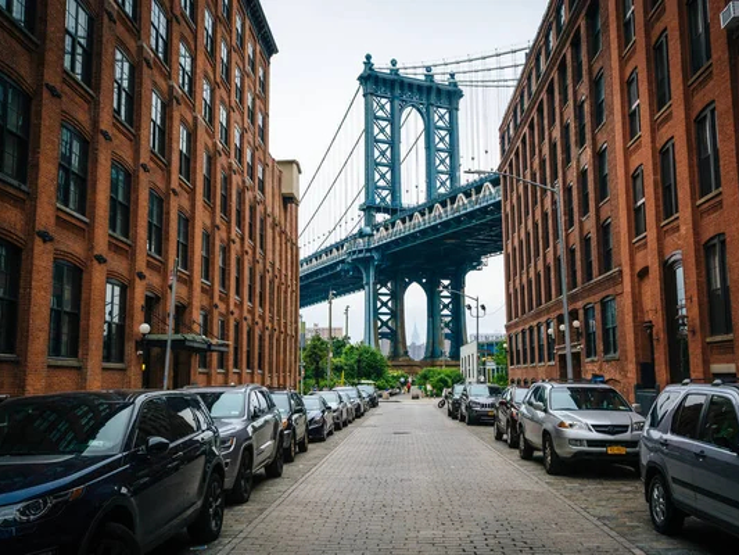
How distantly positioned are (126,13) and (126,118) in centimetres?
302

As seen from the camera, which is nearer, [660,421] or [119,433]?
[119,433]

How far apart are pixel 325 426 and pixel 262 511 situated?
1184 centimetres

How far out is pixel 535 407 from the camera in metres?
14.9

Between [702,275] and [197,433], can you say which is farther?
[702,275]

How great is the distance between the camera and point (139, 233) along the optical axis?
21202 millimetres

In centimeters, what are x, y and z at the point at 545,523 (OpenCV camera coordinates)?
(209, 293, 864)

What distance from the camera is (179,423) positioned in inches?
296

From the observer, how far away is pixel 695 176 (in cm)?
1874

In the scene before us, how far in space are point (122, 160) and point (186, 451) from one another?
14.8 metres

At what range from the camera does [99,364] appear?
60.3ft

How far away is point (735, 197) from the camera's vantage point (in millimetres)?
16074

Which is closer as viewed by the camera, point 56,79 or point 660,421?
point 660,421

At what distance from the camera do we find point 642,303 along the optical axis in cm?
2353

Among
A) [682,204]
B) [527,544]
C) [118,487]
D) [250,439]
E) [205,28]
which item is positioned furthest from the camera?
[205,28]

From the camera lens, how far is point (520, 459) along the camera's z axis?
15.9 m

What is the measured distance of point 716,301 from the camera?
58.7ft

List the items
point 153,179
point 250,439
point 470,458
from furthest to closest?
point 153,179 > point 470,458 > point 250,439

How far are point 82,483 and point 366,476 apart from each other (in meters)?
8.44

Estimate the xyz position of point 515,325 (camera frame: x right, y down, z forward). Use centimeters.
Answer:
(968, 318, 4836)

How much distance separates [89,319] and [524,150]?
31.7 meters

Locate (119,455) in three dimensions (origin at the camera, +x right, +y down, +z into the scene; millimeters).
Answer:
(-2011, 1436, 5924)

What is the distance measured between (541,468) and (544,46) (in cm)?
3030
